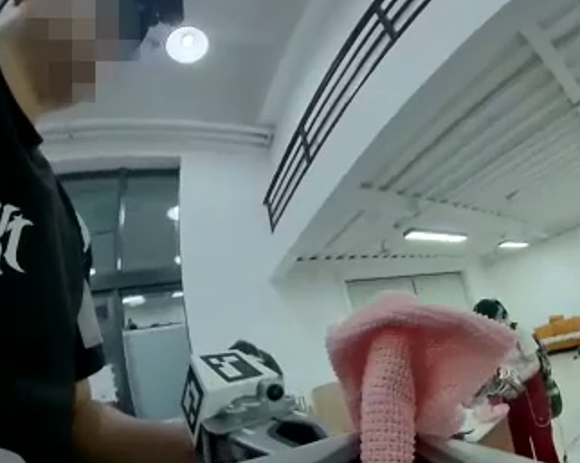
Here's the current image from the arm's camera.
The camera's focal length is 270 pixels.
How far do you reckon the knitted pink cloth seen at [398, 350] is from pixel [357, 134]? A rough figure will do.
217 centimeters
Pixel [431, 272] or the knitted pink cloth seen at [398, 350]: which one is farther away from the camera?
pixel [431, 272]
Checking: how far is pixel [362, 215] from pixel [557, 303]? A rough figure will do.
514 centimeters
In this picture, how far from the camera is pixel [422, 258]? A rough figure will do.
545 centimeters
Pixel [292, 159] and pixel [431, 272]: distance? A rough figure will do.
390 centimeters
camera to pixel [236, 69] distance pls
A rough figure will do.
411 centimeters
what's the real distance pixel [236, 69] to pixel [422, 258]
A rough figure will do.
488 centimeters
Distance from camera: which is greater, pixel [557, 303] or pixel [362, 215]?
pixel [557, 303]
